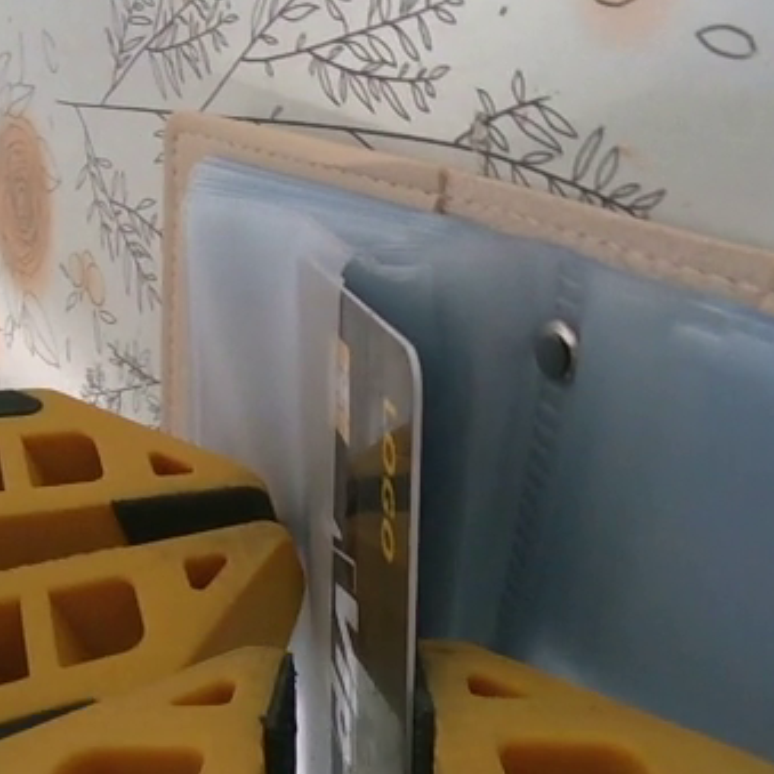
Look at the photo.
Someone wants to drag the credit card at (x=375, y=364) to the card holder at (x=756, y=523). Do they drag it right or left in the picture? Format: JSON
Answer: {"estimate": "right"}
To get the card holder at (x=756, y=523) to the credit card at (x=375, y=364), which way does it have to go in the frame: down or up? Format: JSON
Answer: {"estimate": "up"}
